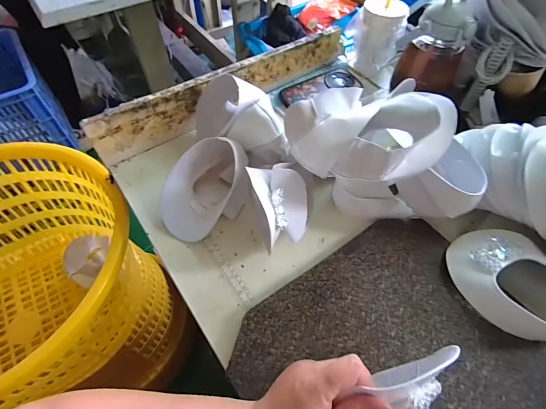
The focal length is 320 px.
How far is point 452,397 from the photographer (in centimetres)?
33.7

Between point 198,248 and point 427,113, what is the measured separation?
1.142 feet

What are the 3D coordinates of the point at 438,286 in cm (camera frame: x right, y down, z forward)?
(21.6, 10.7, 40.8)

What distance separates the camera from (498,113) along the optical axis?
1.866 ft

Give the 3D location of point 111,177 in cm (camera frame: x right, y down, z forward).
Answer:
(-28.2, -4.7, 56.3)

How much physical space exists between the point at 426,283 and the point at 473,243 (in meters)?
0.084

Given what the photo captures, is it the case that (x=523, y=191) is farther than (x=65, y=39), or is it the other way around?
(x=65, y=39)

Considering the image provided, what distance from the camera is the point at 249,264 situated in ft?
1.476

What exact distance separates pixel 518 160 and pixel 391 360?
11.55 inches

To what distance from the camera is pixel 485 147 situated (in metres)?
0.422

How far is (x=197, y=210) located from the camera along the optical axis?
488mm

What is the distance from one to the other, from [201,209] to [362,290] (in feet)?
0.861

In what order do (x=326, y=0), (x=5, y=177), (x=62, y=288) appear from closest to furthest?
1. (x=5, y=177)
2. (x=62, y=288)
3. (x=326, y=0)

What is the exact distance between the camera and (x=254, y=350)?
36.8cm

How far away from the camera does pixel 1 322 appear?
2.285ft

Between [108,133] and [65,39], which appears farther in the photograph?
[65,39]

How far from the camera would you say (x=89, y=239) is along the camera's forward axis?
2.469 feet

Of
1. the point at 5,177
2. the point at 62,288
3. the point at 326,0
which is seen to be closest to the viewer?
the point at 5,177

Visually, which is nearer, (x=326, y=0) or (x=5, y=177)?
(x=5, y=177)

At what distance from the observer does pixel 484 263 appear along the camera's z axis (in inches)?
15.37

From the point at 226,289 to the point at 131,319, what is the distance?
0.368 meters

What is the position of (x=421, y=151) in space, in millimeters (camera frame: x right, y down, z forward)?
(176, -63, 371)

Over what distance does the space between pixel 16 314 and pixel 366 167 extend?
0.806m
